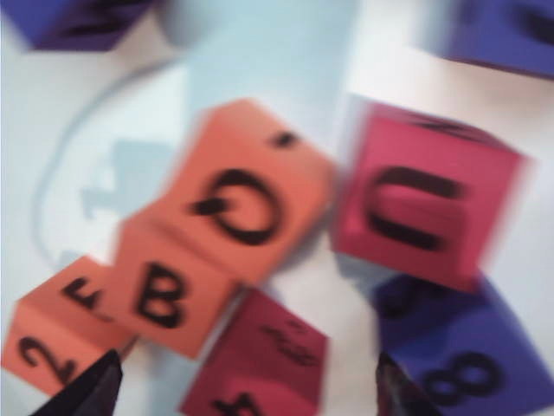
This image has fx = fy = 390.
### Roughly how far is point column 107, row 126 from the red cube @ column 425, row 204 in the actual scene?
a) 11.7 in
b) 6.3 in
b)

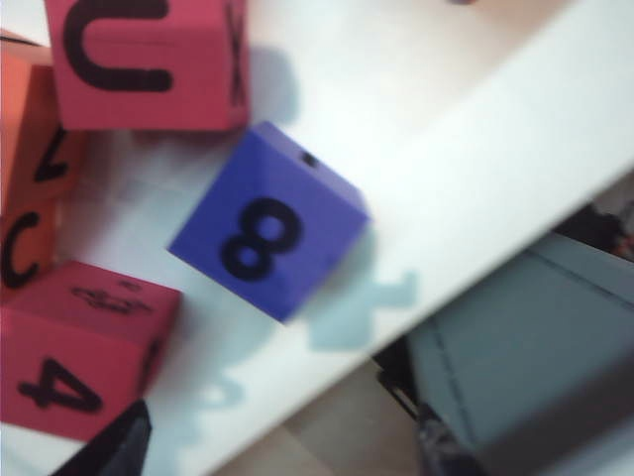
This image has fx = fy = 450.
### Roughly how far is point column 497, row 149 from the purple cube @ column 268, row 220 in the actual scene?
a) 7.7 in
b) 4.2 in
b)

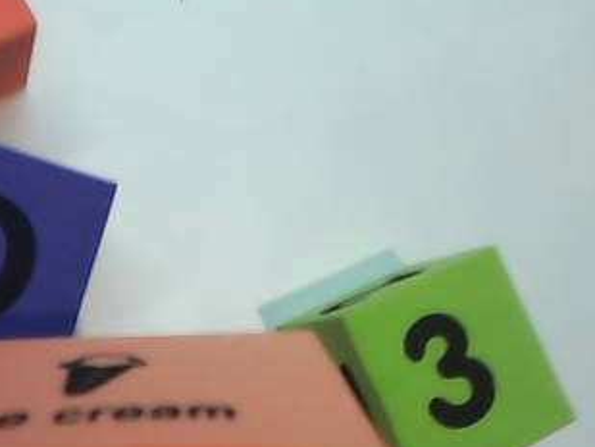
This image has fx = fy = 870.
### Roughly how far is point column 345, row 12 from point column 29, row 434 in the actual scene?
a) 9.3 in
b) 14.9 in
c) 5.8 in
a)

